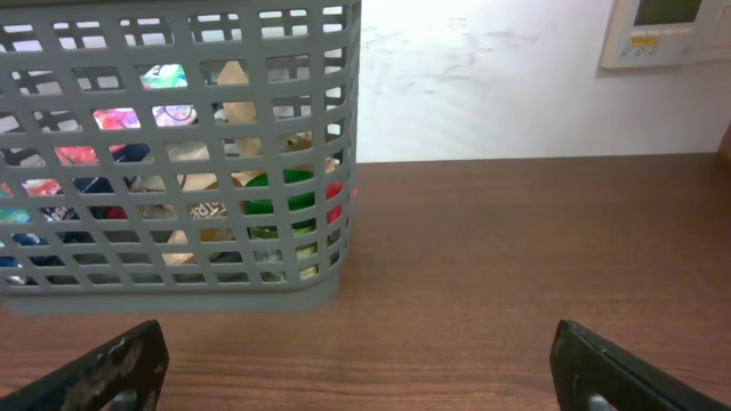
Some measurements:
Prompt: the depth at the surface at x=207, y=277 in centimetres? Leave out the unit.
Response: 32.1

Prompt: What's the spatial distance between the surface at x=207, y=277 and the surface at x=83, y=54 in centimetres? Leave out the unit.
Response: 18.9

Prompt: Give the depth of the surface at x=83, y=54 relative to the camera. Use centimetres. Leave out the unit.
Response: 20.6

